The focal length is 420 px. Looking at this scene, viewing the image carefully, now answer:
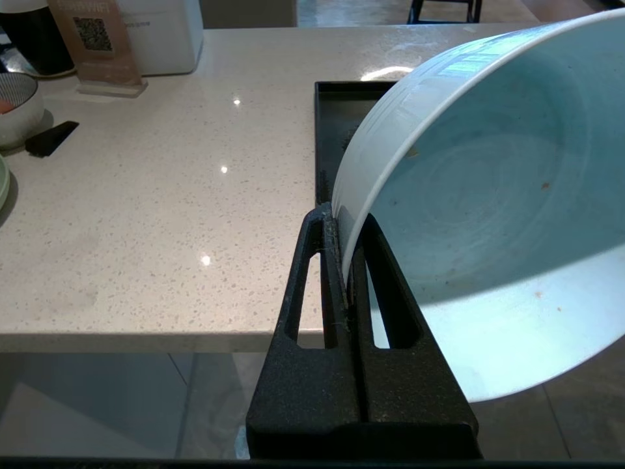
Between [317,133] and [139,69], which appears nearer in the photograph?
[317,133]

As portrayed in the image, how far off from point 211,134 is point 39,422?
395 millimetres

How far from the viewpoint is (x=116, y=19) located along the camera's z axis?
1.773 feet

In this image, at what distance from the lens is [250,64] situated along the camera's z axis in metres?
0.67

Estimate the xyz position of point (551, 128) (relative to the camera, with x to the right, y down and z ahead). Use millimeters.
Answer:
(106, -47, 191)

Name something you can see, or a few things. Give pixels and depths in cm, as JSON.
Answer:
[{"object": "dish", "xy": [523, 195], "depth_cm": 20.8}]

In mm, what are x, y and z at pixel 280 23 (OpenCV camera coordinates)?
(-160, -1054, 2121)

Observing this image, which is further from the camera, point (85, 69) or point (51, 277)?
point (85, 69)

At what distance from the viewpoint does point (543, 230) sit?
0.21 m

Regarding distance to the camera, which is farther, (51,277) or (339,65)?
(339,65)

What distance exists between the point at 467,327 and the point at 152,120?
49.6cm

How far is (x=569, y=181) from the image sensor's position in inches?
7.92

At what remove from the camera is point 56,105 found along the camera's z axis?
1.920 feet

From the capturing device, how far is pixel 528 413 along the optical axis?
1.11m

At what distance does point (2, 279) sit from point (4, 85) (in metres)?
0.29

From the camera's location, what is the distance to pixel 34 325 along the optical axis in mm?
352

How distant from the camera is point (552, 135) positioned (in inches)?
7.60

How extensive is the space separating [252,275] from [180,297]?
6.7 cm
